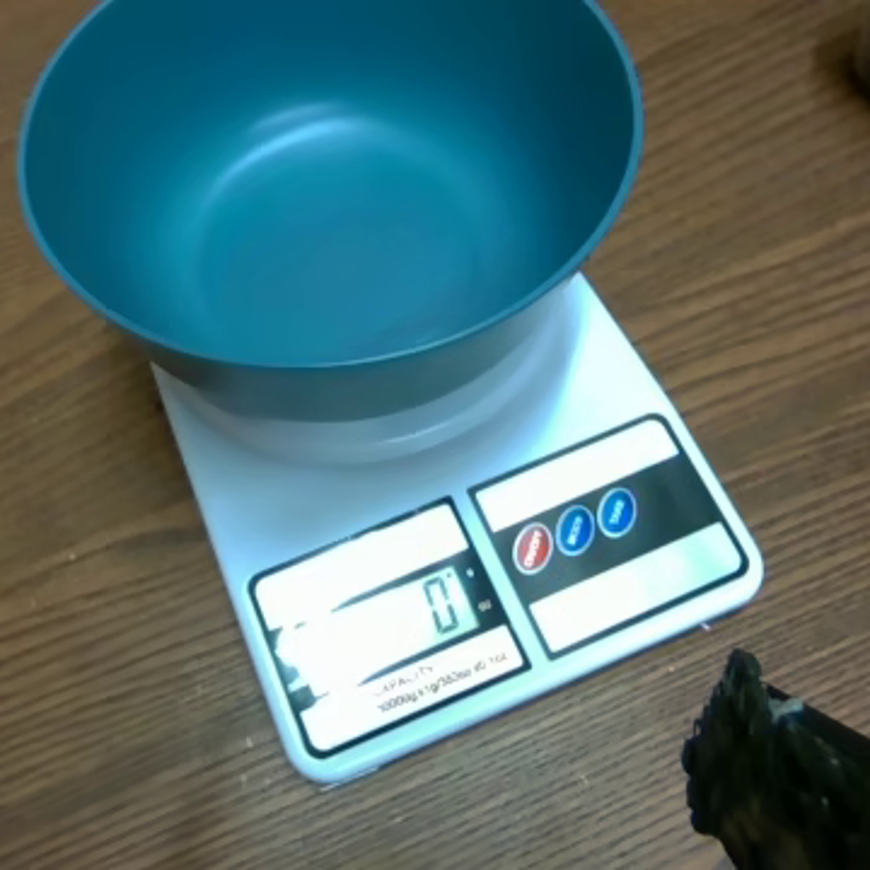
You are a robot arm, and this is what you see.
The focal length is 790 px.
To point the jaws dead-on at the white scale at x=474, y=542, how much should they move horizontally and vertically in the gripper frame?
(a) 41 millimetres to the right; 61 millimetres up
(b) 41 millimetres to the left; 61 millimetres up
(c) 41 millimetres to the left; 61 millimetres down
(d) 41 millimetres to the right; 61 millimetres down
(d)

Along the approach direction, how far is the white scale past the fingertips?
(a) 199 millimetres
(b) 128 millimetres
(b)

